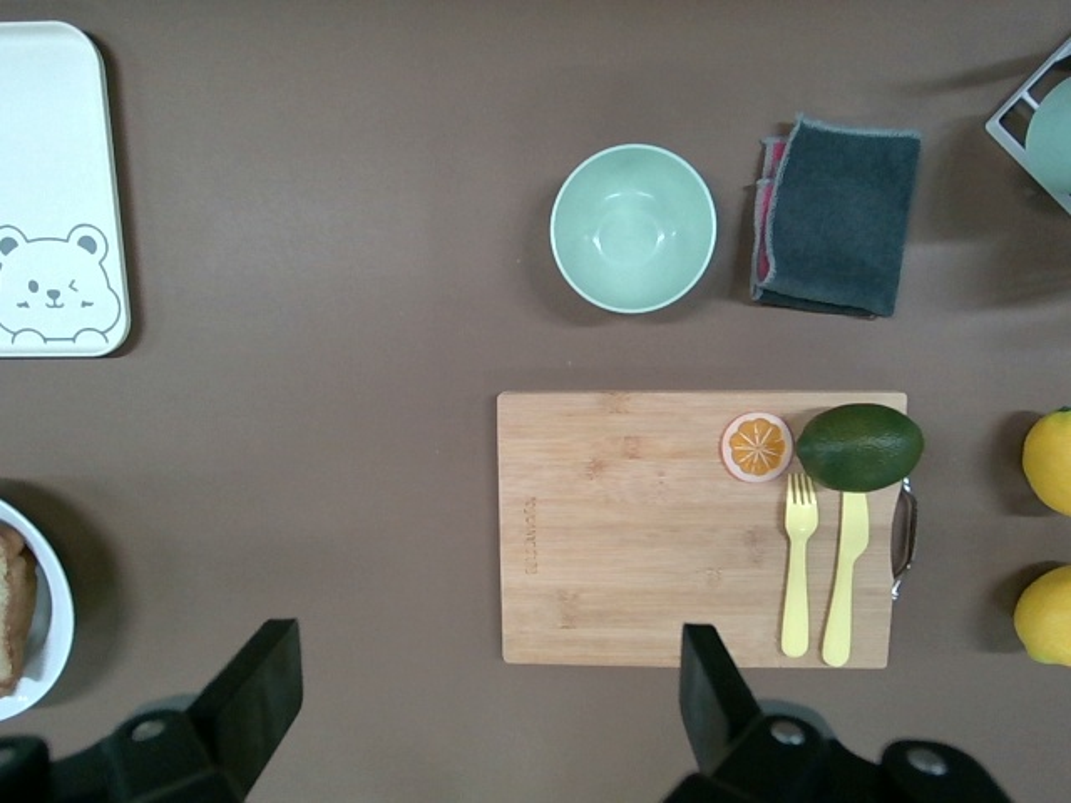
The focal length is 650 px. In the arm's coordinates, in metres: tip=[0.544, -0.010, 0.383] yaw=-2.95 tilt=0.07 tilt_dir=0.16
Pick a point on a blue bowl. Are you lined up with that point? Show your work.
Blue bowl: at (633, 218)
Going straight down, the gripper lands at: (553, 424)
Offset right in the picture ≈ 0.065 m
Offset up in the picture ≈ 0.164 m
Picture right, in the arm's axes = (cos(yaw), sin(yaw)) = (cos(-2.95), sin(-2.95)) = (-0.982, -0.190)
Picture up, in the arm's axes = (-sin(yaw), cos(yaw)) = (0.190, -0.982)
Move = offset right × picture right + offset up × picture up = 0.065 × (-0.982, -0.190) + 0.164 × (0.190, -0.982) = (-0.033, -0.173) m
New position = tip + move = (0.544, -0.010) + (-0.033, -0.173) = (0.511, -0.183) m
Distance to move = √((-0.033)² + (-0.173)²) = 0.176 m
Lined up (within 0.02 m)? 0.176 ≥ 0.02, so no
